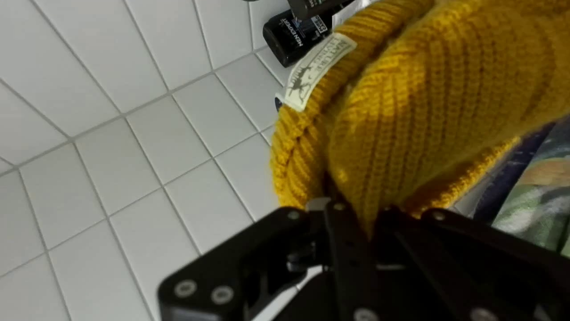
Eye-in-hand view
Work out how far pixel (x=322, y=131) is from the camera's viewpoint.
I'd say 5.6 inches.
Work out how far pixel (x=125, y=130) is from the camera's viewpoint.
I'd say 18.5 inches.
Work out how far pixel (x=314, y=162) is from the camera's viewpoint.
I'd say 5.7 inches.
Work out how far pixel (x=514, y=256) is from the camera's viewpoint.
I'd say 3.9 inches.
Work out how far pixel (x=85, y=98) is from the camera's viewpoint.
I'd say 16.8 inches.
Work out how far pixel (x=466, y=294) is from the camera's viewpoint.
I'd say 3.0 inches.
